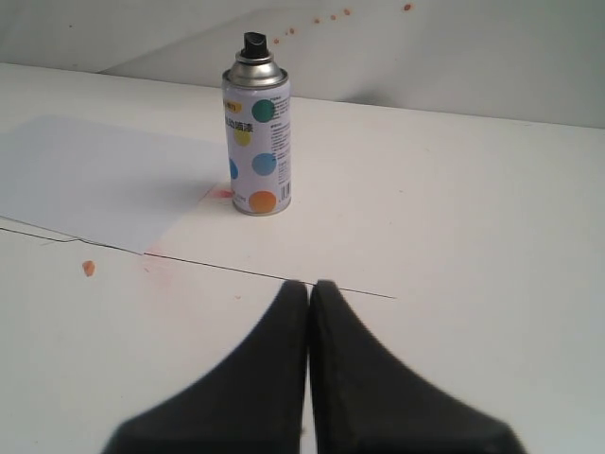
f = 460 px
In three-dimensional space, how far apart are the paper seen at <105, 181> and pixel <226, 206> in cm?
about 14.6 centimetres
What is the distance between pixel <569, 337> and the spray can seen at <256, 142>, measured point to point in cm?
about 29.1 centimetres
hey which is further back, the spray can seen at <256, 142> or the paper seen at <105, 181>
the paper
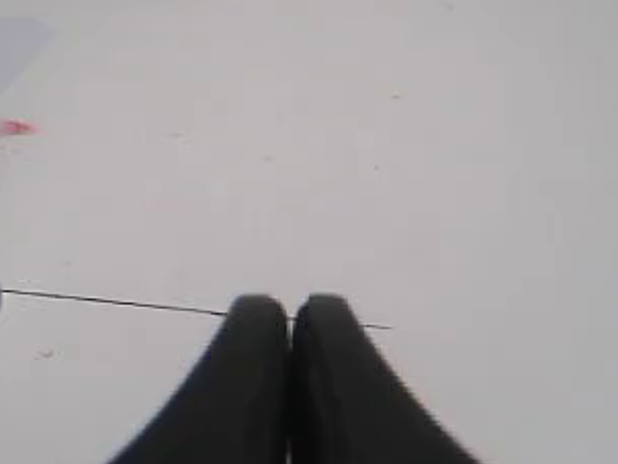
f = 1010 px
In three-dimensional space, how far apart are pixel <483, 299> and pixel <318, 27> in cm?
about 23.2 centimetres
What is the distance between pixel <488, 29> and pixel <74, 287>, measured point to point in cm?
about 29.4 centimetres
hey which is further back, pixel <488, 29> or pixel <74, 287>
pixel <488, 29>
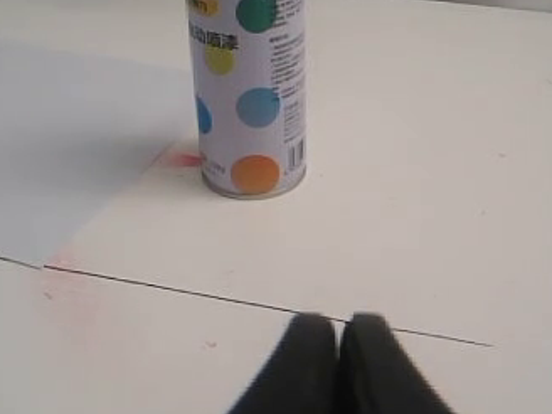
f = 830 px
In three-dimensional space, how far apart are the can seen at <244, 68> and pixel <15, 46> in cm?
about 28.5 centimetres
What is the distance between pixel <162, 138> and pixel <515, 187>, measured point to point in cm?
about 21.7 centimetres
